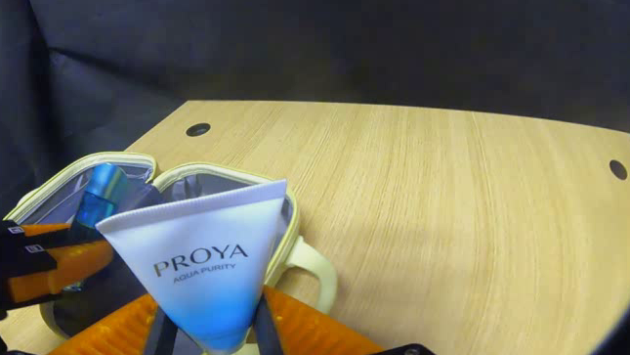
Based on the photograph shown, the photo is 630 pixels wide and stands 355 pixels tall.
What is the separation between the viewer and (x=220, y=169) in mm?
368

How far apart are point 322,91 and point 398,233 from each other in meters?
0.334

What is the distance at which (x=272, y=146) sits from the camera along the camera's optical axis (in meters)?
0.511

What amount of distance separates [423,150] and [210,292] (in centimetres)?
42.1

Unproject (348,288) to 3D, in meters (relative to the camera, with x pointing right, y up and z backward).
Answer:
(0.041, -0.126, -0.302)

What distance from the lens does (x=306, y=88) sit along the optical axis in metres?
0.564

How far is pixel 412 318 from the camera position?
0.266 m

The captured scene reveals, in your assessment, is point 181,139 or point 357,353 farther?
point 181,139

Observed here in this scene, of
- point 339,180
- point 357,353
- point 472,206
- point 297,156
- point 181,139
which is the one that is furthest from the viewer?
point 181,139

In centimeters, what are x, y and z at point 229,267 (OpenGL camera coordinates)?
(-2.8, -3.6, -10.3)

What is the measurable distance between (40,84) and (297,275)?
80.7 centimetres

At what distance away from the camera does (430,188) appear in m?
0.399

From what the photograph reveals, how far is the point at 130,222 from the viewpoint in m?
0.086

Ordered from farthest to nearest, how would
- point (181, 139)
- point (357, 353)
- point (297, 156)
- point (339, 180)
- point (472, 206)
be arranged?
1. point (181, 139)
2. point (297, 156)
3. point (339, 180)
4. point (472, 206)
5. point (357, 353)

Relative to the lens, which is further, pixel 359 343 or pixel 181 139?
pixel 181 139

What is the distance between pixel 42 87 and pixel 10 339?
0.714 meters

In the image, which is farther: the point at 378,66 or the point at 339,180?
the point at 378,66

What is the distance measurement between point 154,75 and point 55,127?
35.1cm

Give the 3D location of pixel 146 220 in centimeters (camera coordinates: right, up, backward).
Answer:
(-5.2, -1.6, -8.8)

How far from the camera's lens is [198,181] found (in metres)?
0.385

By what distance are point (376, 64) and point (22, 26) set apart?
854mm

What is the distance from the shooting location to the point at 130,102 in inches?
26.53

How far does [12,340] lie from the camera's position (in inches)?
7.99
